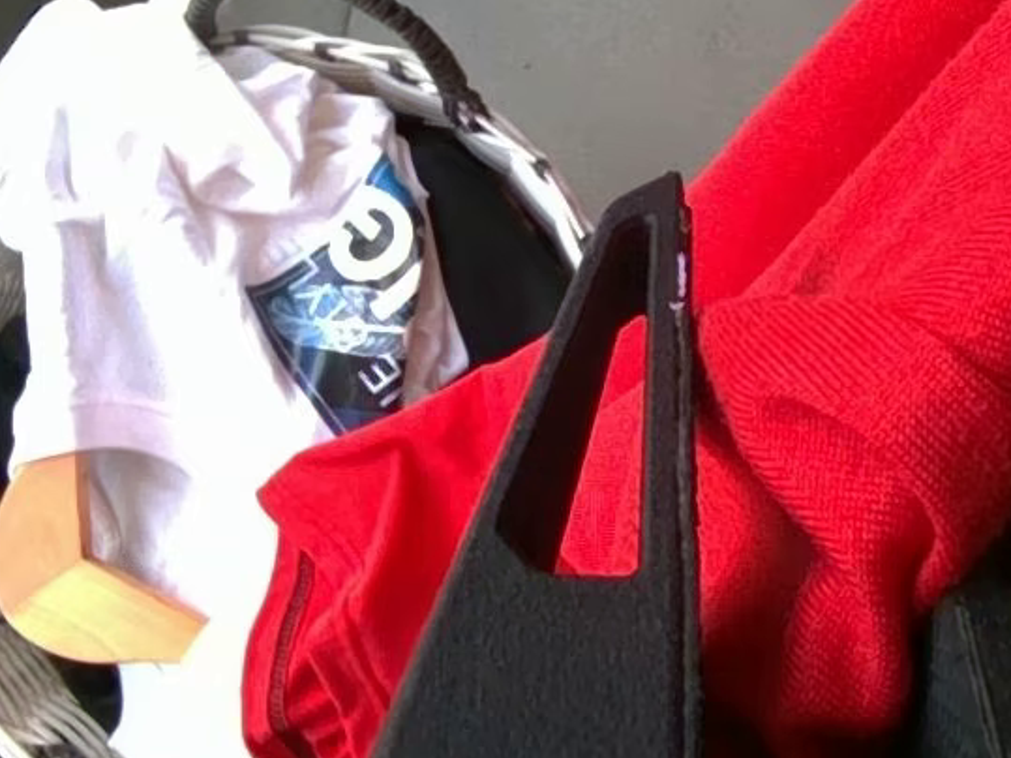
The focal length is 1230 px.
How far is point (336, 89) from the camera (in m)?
0.604
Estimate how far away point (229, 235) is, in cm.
59.3
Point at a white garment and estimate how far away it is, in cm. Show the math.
Location: (197, 192)
Edges: (14, 432), (461, 343)
Apparent size = sqrt((461 - 14)^2 + (432 - 343)^2) = 456 px
Physical size: about 20.9 cm
Distance = focal length * physical size / apparent size = 1230 * 20.9 / 456 = 56.4 cm
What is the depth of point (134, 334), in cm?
58.9
